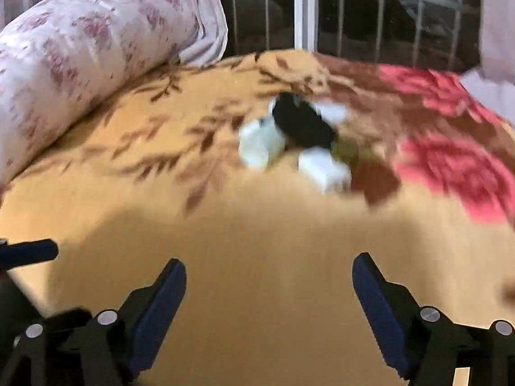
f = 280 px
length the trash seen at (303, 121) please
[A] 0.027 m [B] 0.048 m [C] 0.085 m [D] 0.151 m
[C] 0.085 m
